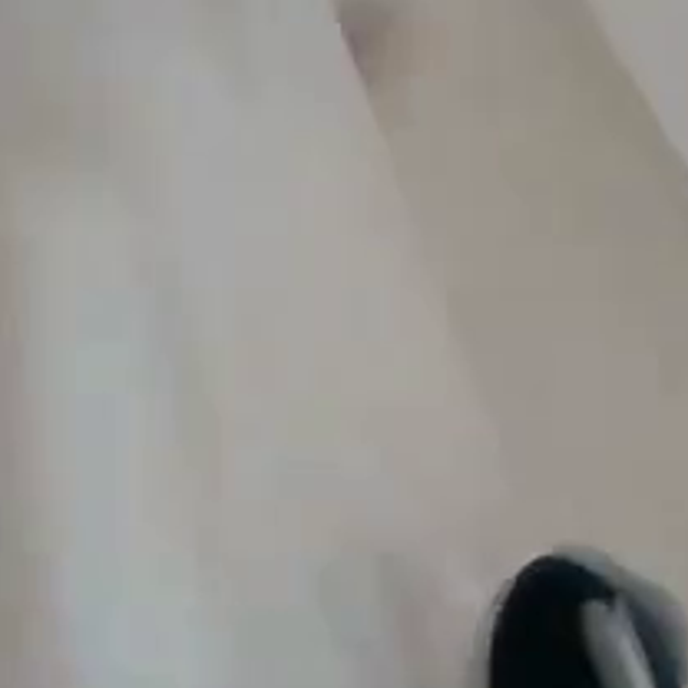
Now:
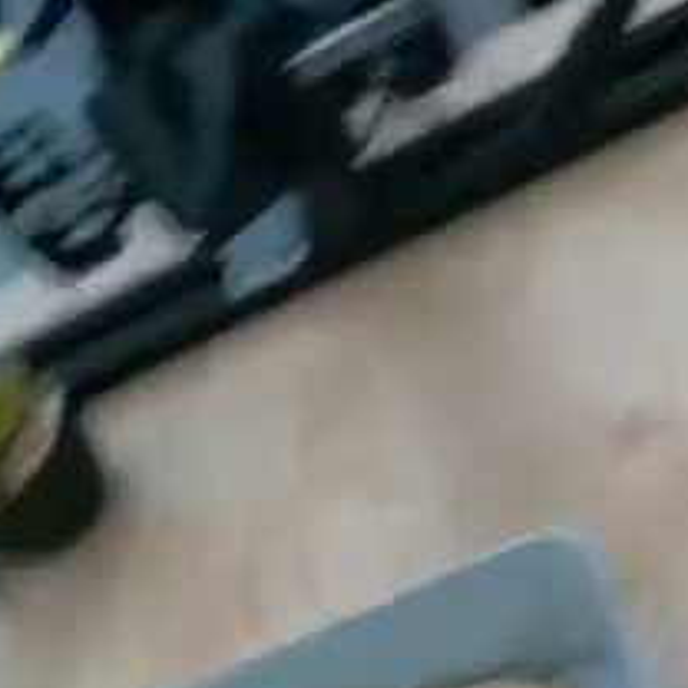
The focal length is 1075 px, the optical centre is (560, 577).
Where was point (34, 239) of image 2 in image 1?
out of view
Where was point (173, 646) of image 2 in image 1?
out of view
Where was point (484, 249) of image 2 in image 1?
out of view
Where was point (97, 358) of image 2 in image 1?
out of view
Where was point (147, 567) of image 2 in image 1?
out of view
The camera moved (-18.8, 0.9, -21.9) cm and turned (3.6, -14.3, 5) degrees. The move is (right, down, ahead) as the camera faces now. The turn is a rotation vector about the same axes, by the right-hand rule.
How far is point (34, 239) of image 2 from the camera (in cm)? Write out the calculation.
Same point in image 1: out of view, so can't triangulate
Depth by eye ≈ 40.5 cm
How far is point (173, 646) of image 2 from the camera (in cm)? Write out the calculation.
Same point in image 1: out of view, so can't triangulate
Depth by eye ≈ 52.2 cm
